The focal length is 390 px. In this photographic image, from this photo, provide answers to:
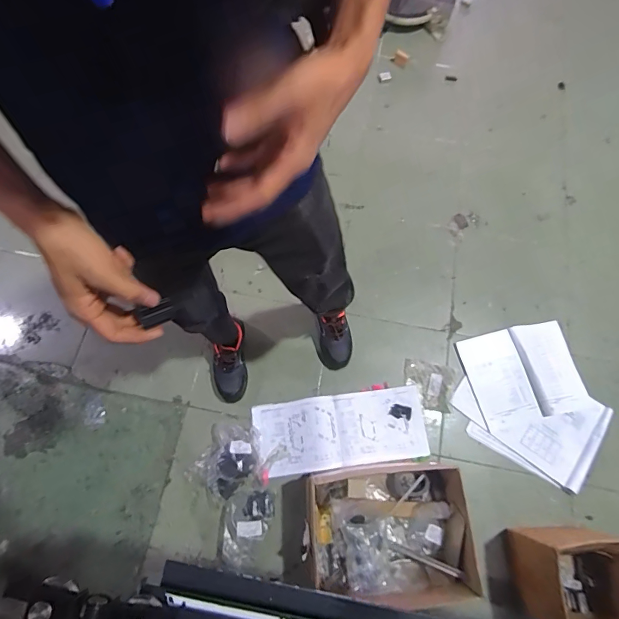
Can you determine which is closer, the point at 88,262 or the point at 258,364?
the point at 88,262

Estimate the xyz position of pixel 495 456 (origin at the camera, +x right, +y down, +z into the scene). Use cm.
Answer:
(52.2, 41.2, 111.1)

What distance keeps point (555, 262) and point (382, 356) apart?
662 mm

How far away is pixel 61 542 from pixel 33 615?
103.3 cm

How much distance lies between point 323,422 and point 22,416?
0.90m

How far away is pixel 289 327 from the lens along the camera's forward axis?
1.30 metres

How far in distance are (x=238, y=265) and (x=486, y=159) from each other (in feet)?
3.29

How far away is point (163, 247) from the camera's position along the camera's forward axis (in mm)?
589

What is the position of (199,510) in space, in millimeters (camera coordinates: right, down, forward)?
(-300, 549, 1073)

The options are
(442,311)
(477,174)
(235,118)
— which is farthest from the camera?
(477,174)

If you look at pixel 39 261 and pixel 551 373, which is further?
pixel 39 261

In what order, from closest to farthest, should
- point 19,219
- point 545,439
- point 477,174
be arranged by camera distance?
point 19,219, point 545,439, point 477,174

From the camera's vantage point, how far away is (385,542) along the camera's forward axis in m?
0.98

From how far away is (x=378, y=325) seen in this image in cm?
127.2

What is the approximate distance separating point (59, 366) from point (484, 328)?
133.9 centimetres

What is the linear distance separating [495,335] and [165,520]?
1.10 m

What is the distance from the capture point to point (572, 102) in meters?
1.55

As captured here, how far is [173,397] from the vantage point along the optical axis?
120.3 cm

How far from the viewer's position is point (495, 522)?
1.03 metres

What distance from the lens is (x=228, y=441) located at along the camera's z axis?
1117mm

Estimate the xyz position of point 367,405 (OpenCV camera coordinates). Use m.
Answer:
(0.174, 0.288, 1.179)

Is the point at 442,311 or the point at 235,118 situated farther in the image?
the point at 442,311

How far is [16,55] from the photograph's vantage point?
0.34m
